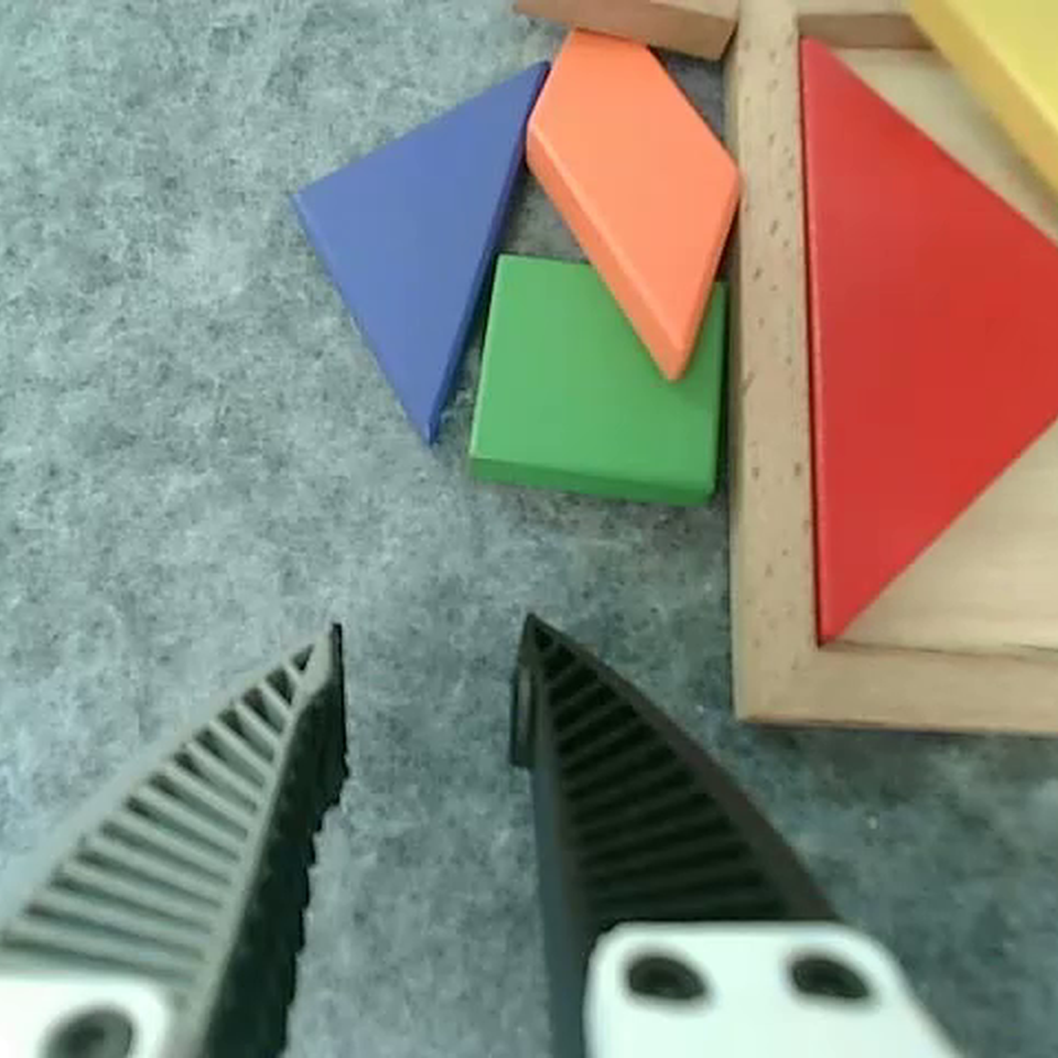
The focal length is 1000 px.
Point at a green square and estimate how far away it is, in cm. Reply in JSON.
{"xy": [594, 397], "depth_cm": 14.1}
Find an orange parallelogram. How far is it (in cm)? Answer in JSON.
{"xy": [638, 186], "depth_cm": 14.6}
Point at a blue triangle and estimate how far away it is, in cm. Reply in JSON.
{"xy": [415, 245], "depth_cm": 15.0}
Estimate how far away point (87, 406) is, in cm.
15.4
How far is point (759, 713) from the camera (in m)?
0.128
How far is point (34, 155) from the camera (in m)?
0.162
